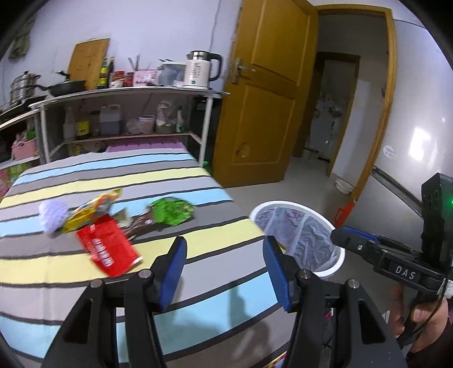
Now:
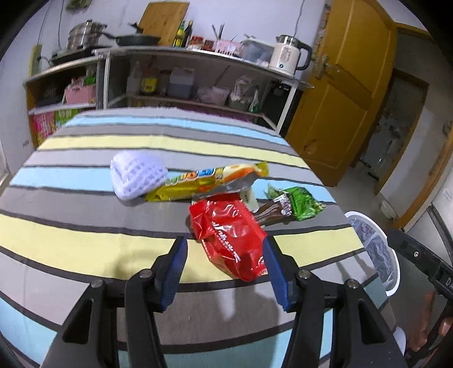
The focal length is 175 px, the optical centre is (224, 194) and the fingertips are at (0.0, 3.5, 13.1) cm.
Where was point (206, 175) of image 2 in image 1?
[85, 207]
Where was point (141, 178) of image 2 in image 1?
[52, 218]
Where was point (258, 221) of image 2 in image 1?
[125, 233]
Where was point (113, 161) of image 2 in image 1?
[39, 209]
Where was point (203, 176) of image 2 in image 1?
[83, 208]
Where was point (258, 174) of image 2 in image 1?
[111, 198]
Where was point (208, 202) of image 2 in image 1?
[91, 226]
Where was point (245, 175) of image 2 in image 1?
[103, 201]
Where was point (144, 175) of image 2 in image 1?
[53, 216]
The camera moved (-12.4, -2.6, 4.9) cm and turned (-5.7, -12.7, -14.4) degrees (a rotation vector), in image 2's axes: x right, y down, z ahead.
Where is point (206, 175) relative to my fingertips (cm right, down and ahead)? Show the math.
Match in image 1: (85, 207)
Lens distortion: too large to triangulate
Estimated depth ≈ 17.1 cm
Right of the camera = (x - centre x) * depth / focal length = (206 - 224) * 17.1 / 175 = -1.8 cm
Down from the camera = (y - centre y) * depth / focal length = (175 - 194) * 17.1 / 175 = -1.9 cm
From the fingertips = (right, down, depth) - fingertips = (-1.8, -1.9, 17.1) - (0.0, 3.5, 13.1) = (-1.8, -5.4, 4.0) cm
Would closing now pinch that exact spot? no
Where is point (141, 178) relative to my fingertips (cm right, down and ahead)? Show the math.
Match in image 1: (52, 218)
Lens distortion: too large to triangulate
Estimated depth ≈ 15.1 cm
Right of the camera ≈ -7.8 cm
Down from the camera ≈ -1.5 cm
From the fingertips = (right, down, depth) - fingertips = (-7.8, -1.5, 15.1) - (0.0, 3.5, 13.1) = (-7.8, -5.0, 2.0) cm
Would closing now pinch that exact spot? no
